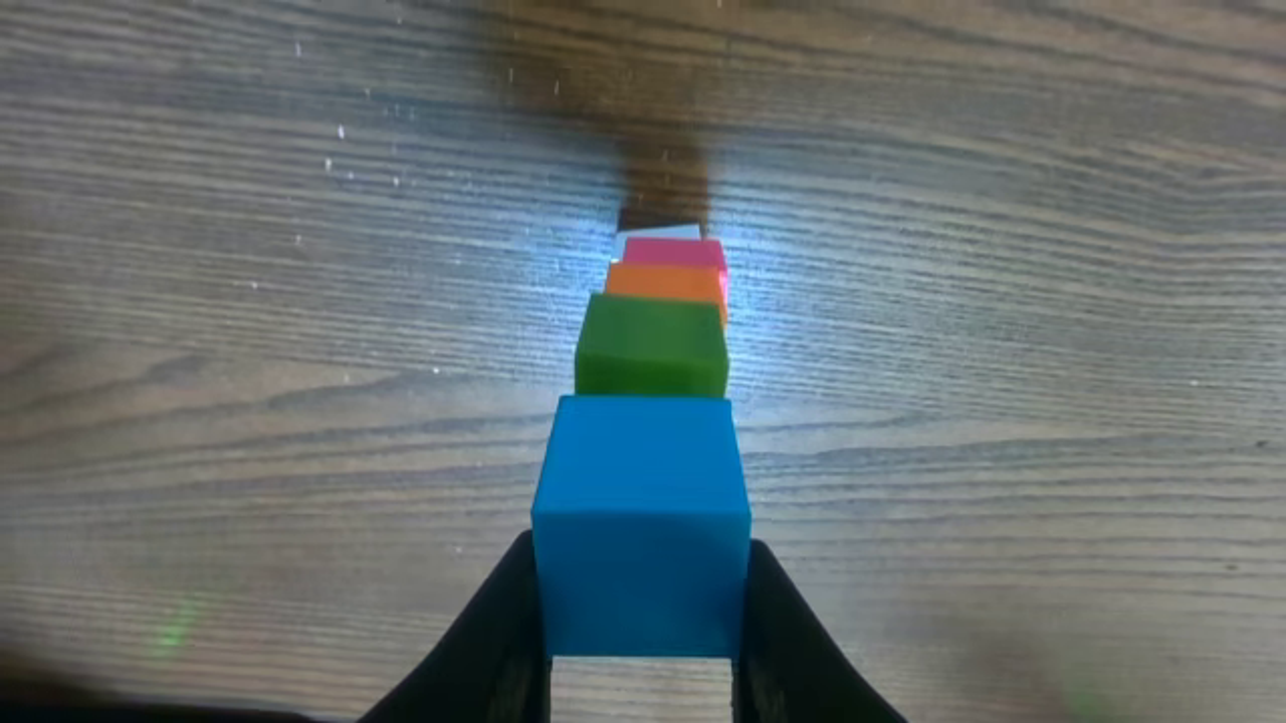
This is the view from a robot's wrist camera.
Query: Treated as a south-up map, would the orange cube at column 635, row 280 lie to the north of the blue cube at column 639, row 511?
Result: no
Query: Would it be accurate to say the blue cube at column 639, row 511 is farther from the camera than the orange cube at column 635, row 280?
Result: no
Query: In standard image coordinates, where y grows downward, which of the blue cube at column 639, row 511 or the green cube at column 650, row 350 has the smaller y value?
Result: the green cube
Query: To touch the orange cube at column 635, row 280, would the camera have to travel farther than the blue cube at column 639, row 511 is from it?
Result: yes
